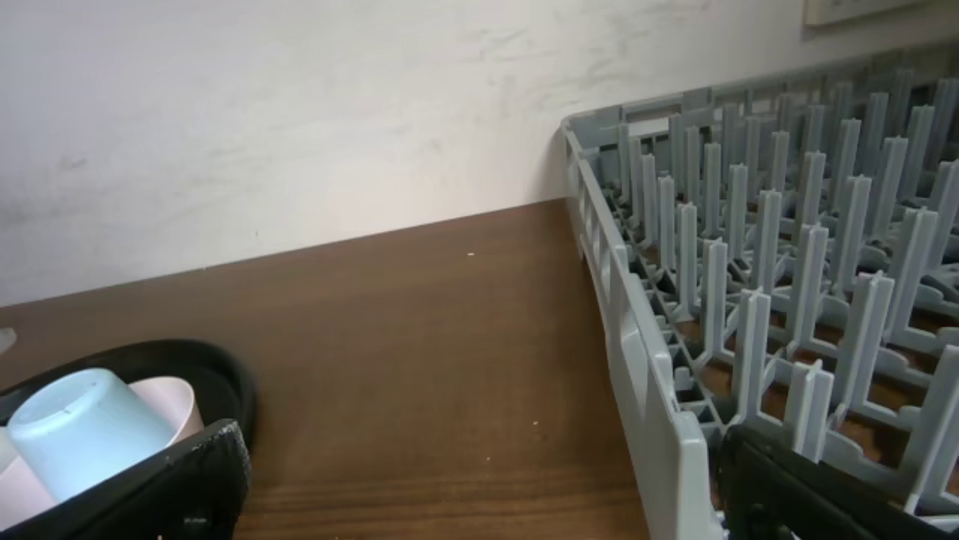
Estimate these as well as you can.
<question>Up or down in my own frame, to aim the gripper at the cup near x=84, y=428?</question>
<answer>To aim directly at the cup near x=84, y=428, the end effector must shift, in its own frame, down.</answer>
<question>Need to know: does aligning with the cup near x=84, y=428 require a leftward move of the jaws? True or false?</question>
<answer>true</answer>
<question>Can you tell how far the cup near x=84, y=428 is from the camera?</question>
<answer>The camera is 27.9 cm from the cup near x=84, y=428.</answer>
